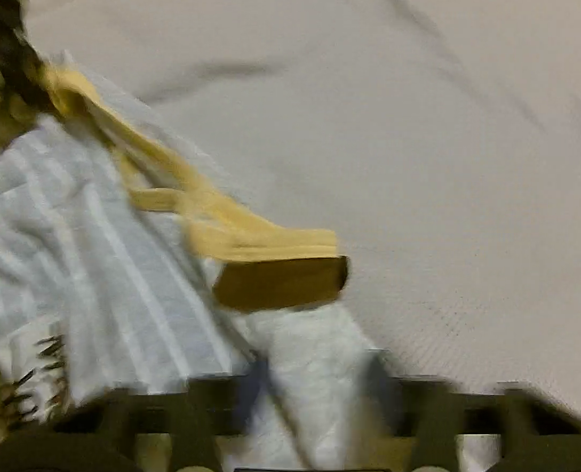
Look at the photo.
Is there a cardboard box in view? no
